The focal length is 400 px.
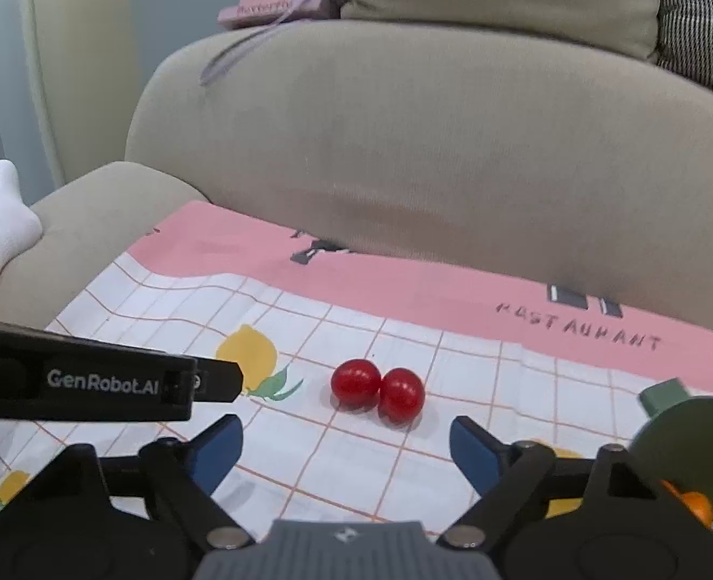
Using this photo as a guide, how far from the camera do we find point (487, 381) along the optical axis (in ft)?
0.901

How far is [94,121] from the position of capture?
1.243 metres

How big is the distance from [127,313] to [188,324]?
0.104 metres

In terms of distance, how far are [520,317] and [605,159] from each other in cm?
19.7

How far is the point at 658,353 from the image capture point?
0.955 ft

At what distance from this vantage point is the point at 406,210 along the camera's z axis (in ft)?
1.432

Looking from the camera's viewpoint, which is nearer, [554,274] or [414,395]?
[414,395]

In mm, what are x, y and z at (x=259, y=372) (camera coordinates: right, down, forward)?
(-71, 60, 286)

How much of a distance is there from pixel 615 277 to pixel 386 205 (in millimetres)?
264

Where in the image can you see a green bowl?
[704,437]

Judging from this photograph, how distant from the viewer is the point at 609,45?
0.348 metres

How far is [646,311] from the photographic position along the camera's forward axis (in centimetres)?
34.3

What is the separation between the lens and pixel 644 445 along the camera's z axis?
0.142 metres

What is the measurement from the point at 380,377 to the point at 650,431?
169mm

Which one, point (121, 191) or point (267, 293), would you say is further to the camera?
point (121, 191)

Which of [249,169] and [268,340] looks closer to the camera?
[268,340]

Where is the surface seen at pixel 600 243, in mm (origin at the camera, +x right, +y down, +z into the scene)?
(253, -54, 364)

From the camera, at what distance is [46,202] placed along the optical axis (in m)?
0.458
